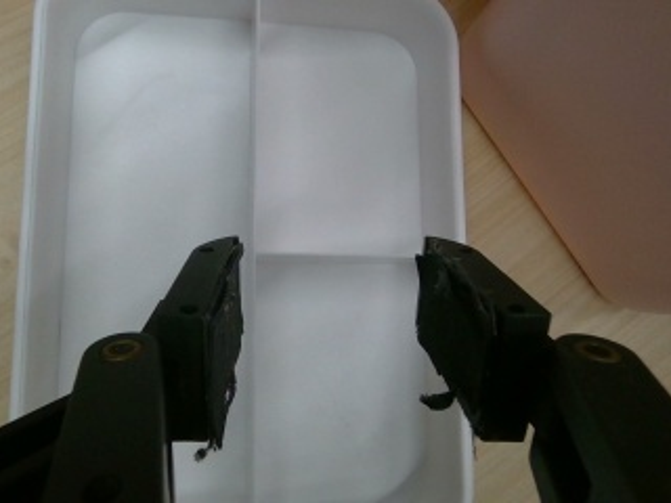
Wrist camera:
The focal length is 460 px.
what depth is point (x=84, y=277) at
Spell it out.
seventeen centimetres

distance from camera to point (x=412, y=53)? Spell it out.
twenty-one centimetres

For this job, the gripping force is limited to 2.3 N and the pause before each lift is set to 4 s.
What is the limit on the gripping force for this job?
The gripping force is limited to 2.3 N.

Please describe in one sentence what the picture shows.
Two black gripper fingers are positioned above an empty white container with dividers, which rests on a light wood-patterned surface beside a pinkish object.

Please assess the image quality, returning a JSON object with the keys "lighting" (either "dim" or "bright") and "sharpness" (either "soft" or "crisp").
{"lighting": "dim", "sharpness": "soft"}

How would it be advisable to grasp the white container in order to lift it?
Grip its outer rim and keep it level.

Compared to point (x=91, y=449), how much farther from the lens is the point seen at (x=615, y=135)? Spell it out.
eleven centimetres

distance point (x=590, y=250) and the tray seen at (x=47, y=126)
Spell it out.
twenty-two centimetres

